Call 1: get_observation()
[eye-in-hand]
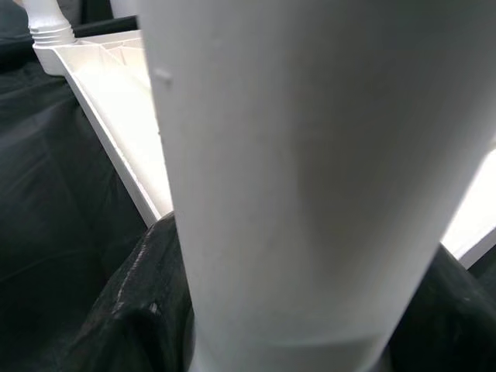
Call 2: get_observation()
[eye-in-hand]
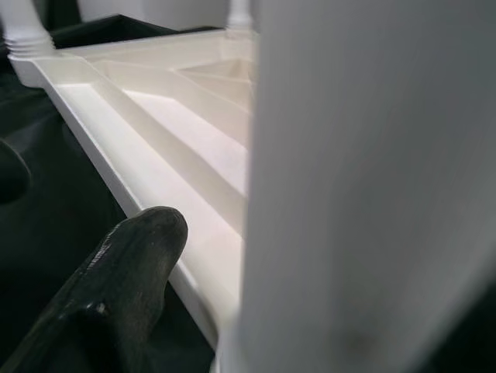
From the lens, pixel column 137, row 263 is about 6.8 centimeters away.
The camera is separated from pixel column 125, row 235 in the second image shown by 7.3 centimeters.
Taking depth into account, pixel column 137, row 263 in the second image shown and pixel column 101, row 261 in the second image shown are 0.7 centimeters apart.
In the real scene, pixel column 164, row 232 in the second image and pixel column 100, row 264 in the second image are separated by 2.2 centimeters, point to point.
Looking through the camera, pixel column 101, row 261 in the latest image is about 6.5 centimeters away.
